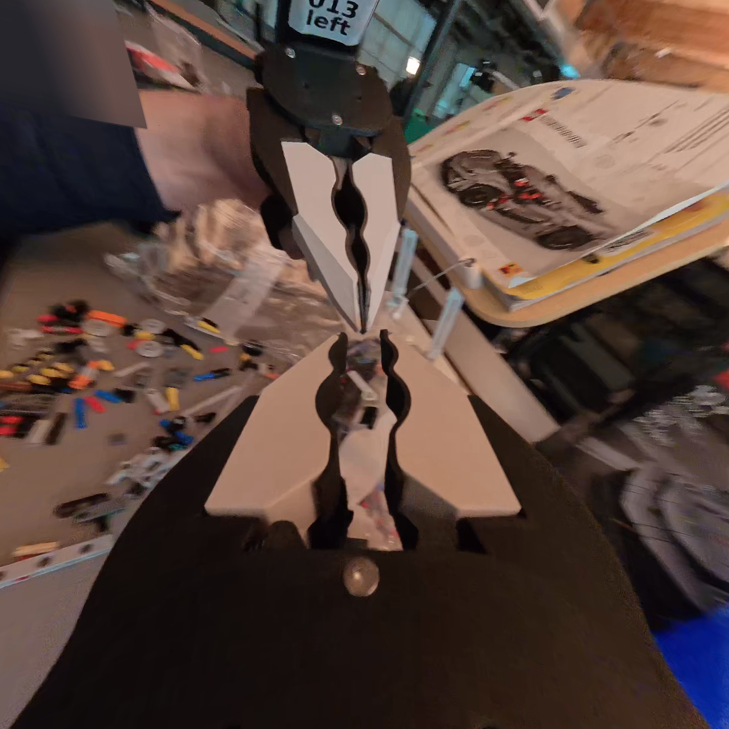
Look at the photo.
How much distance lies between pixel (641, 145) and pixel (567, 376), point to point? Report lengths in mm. About 1005 millimeters, straight-line.
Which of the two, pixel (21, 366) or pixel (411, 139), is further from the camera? pixel (411, 139)
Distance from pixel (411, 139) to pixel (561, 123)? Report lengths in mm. About 2937 millimeters, straight-line.
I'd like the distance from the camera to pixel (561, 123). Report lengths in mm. Roughly 349 millimeters from the viewpoint.
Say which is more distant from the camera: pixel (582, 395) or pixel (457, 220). Pixel (582, 395) is more distant.
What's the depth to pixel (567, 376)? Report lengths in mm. Estimated at 1173 millimeters.
